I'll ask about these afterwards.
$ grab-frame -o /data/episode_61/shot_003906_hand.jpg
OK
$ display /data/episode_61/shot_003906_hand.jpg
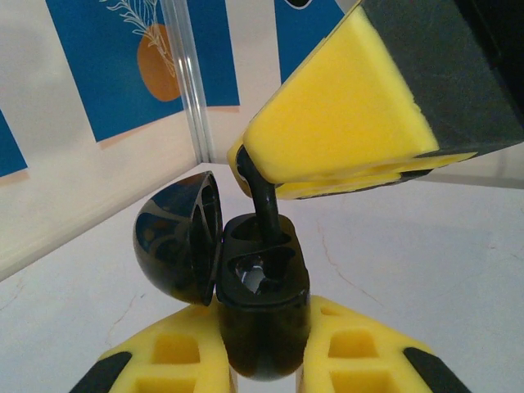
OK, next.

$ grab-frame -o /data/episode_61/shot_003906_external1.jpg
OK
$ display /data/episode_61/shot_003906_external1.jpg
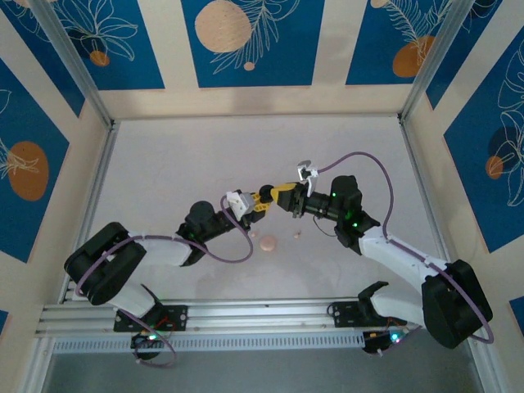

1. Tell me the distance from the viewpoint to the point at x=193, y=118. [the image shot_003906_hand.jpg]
31.4 in
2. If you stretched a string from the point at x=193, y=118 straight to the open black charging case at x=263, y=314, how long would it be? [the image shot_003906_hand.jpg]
30.9 in
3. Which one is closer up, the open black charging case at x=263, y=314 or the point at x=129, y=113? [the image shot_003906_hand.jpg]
the open black charging case at x=263, y=314
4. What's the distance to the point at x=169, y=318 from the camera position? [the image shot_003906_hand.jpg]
2.9 in
